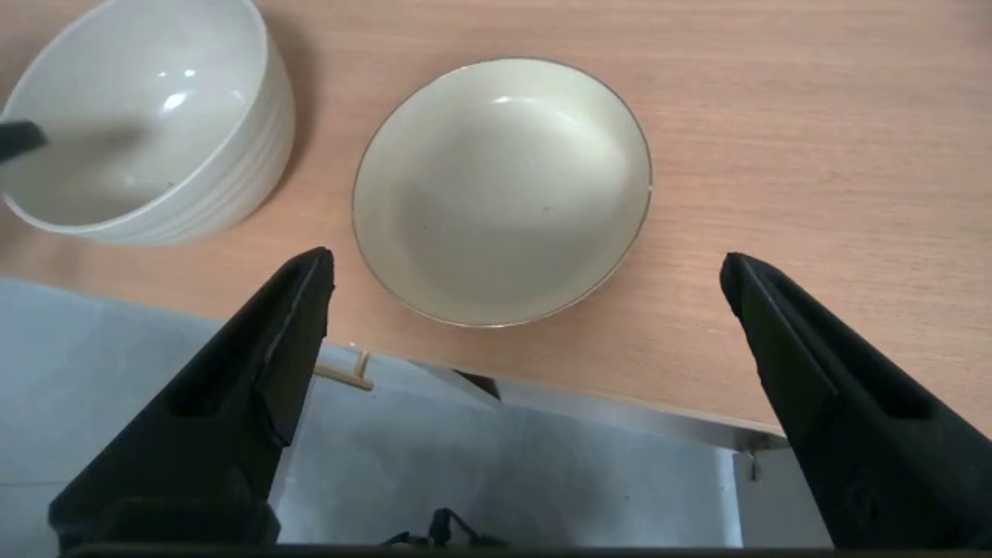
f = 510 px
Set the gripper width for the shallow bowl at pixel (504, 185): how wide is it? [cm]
14.3 centimeters
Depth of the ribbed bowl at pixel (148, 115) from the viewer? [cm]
28.8 centimeters
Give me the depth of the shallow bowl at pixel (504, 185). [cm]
25.4 centimeters
